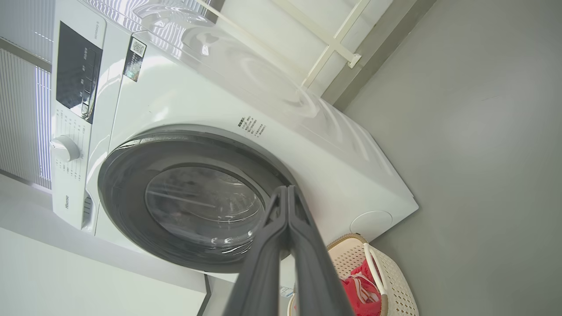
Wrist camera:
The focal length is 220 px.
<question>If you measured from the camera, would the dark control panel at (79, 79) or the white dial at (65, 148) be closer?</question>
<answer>The dark control panel</answer>
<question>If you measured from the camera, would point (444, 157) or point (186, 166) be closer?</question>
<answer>Point (186, 166)</answer>
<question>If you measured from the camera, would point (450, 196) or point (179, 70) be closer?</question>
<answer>Point (179, 70)</answer>
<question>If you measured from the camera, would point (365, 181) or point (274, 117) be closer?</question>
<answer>Point (274, 117)</answer>
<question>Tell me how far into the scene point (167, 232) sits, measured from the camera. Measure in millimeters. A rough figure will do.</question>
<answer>596 mm</answer>
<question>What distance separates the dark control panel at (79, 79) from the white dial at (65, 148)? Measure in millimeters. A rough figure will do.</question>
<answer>166 mm</answer>
